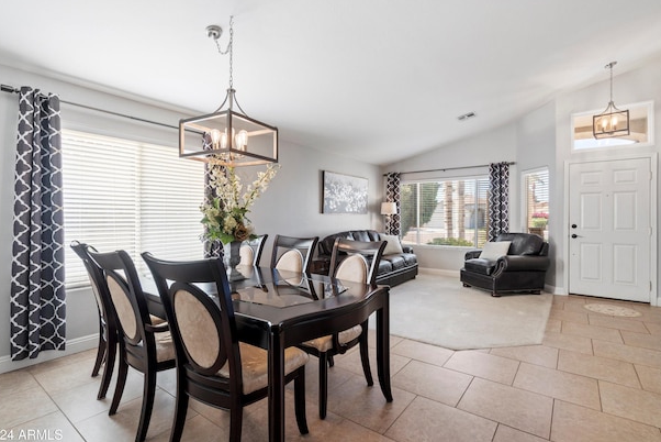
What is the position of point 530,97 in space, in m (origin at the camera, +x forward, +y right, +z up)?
(4.90, 2.99, 1.84)

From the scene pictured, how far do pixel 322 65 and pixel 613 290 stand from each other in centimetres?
500

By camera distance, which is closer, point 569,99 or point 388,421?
point 388,421

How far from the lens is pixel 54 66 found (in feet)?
8.80

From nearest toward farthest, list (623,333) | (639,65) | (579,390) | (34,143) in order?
(579,390) → (34,143) → (623,333) → (639,65)

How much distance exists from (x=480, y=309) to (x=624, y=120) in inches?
118

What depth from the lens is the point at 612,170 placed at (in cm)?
462

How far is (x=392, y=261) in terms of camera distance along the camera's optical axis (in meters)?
5.54

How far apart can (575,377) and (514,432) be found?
1.00 metres

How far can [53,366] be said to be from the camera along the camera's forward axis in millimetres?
2714

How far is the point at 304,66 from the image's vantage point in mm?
3136

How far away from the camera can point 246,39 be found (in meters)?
2.60

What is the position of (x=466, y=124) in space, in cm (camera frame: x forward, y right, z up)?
(569, 234, 166)

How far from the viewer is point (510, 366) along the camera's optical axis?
2623 millimetres

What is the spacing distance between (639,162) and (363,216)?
4435mm

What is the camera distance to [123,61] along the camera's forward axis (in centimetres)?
268

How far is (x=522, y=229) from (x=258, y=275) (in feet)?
16.9

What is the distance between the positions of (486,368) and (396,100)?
320 cm

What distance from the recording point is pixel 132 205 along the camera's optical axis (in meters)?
3.42

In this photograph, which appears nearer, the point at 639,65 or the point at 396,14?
the point at 396,14

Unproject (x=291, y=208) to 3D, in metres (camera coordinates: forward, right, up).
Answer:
(5.20, -0.60, 0.20)

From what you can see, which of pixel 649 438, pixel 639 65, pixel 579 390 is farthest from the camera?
pixel 639 65

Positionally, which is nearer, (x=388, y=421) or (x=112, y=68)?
(x=388, y=421)
